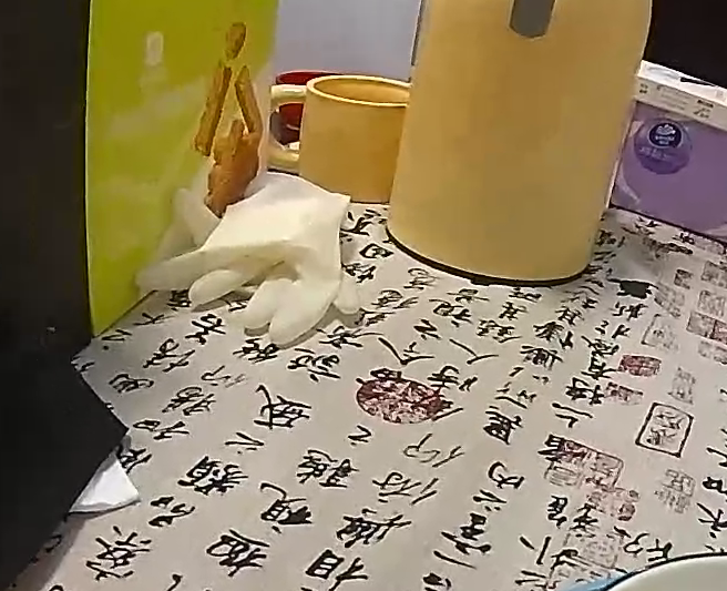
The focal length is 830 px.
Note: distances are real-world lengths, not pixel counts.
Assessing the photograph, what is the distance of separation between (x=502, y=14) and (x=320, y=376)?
0.232 m

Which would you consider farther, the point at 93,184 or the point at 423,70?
the point at 423,70

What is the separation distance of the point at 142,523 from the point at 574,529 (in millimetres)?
177

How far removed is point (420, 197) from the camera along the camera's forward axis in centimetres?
53.8

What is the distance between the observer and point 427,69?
516 mm

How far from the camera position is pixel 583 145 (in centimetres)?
50.3

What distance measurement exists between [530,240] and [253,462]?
0.254 metres

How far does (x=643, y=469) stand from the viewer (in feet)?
1.205

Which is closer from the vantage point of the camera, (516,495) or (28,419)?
(28,419)

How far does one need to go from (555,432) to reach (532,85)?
0.690ft

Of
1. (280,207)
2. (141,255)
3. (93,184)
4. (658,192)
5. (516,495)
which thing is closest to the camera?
(516,495)

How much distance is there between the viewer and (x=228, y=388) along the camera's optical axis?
38.9 cm

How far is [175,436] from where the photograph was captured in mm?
355

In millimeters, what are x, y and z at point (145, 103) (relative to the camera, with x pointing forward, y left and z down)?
(417, 115, -102)

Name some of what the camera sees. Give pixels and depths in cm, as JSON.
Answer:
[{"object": "yellow mug", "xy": [352, 136], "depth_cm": 61.6}, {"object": "yellow jug", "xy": [523, 97], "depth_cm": 47.9}, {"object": "bench", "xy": [626, 442], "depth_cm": 38.6}, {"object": "pale glove", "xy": [267, 263], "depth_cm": 47.2}]

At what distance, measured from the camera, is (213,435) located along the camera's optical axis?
0.360 meters

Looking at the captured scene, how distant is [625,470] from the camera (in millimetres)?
366

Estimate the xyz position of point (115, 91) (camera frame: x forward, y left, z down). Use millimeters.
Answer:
(387, 122, -103)
